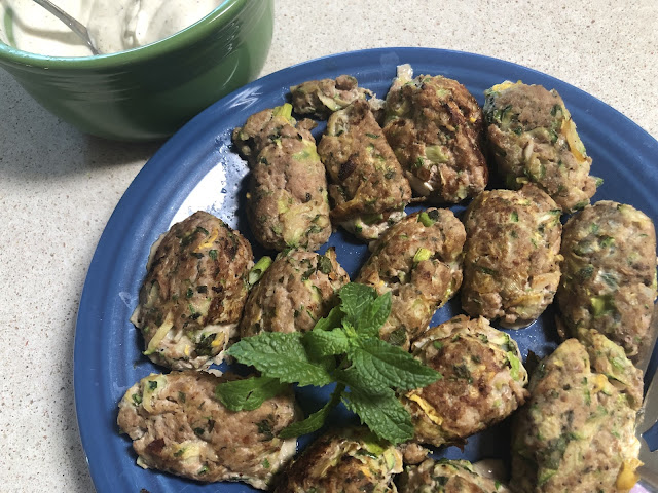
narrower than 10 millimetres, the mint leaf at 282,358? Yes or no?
no

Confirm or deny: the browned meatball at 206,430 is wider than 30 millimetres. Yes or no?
yes

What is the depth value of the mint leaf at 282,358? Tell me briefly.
341 millimetres.

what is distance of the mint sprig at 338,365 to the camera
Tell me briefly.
358 millimetres, roughly.

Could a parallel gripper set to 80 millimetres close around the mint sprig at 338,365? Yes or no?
yes

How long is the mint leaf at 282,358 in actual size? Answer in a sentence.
I'd guess 43 millimetres.

